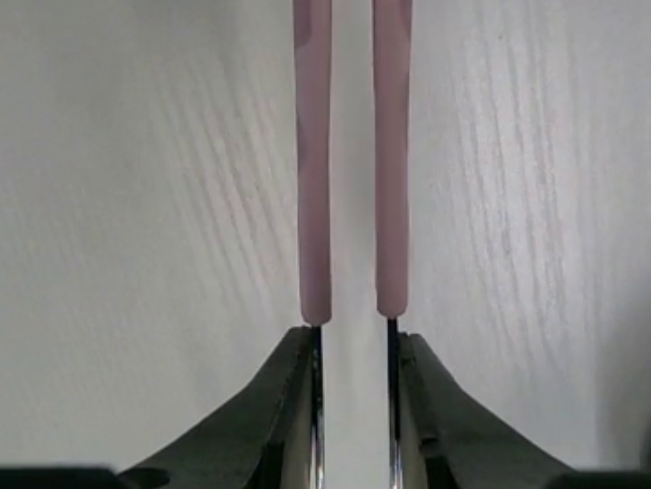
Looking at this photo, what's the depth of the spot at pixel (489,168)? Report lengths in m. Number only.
0.189
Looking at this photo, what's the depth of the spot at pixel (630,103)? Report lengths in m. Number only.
0.180
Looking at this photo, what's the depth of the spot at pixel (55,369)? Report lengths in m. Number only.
0.222
